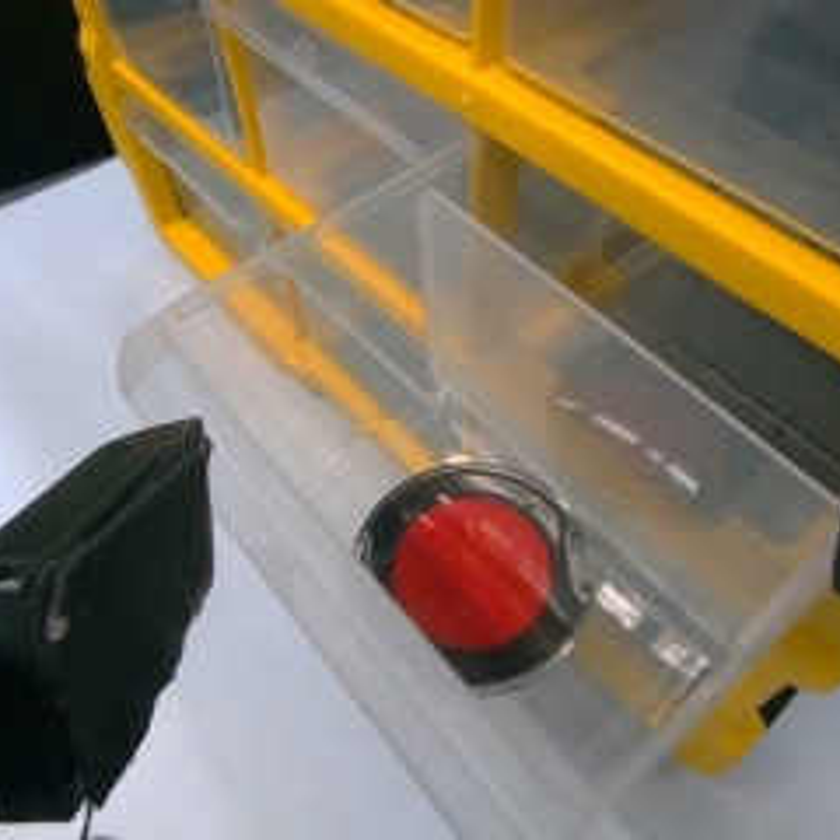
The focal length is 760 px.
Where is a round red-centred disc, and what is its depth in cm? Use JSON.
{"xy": [470, 568], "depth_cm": 18.7}
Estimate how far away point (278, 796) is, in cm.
27.7
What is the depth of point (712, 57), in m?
0.128
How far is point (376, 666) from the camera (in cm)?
11.3
